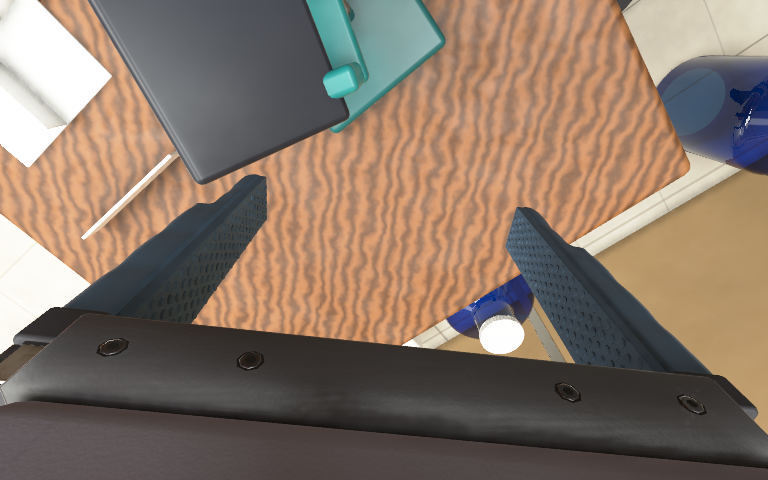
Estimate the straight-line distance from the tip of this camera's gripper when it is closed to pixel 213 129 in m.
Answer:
0.117

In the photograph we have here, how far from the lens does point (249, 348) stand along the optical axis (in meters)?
0.073

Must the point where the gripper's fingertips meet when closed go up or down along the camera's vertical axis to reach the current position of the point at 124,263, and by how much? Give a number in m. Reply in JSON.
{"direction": "down", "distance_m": 0.021}

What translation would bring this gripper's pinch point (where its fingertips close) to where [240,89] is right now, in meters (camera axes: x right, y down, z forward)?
(-0.088, -0.075, 0.025)

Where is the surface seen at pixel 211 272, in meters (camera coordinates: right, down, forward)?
(-0.062, 0.012, 0.141)

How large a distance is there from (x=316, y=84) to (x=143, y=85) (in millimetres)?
97

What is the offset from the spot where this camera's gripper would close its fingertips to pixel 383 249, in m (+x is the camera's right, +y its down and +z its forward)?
(-0.004, 0.026, 0.294)

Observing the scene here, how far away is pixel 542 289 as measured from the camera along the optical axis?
0.165 meters

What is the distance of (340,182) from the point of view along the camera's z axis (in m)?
0.464

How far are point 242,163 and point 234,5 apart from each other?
88 millimetres

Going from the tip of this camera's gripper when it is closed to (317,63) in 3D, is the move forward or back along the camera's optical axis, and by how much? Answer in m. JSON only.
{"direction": "forward", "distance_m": 0.042}

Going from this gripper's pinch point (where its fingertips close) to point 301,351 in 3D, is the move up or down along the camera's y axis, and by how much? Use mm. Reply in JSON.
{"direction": "down", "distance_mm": 35}

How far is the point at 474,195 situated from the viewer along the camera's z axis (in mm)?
471

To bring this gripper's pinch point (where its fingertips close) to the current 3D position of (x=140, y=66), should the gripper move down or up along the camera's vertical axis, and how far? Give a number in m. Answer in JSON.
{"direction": "up", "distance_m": 0.077}

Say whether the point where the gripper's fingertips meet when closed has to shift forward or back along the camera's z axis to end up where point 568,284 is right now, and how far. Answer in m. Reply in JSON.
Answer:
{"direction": "back", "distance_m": 0.063}

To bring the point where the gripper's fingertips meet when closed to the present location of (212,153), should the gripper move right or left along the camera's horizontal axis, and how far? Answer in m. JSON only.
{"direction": "left", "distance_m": 0.105}

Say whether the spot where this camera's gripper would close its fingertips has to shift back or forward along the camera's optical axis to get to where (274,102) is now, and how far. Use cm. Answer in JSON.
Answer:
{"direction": "forward", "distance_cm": 3.6}

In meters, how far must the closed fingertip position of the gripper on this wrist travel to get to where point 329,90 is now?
0.104

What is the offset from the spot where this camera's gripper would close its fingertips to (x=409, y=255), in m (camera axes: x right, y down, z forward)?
(0.029, 0.034, 0.298)

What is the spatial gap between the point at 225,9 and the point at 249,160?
8.3cm
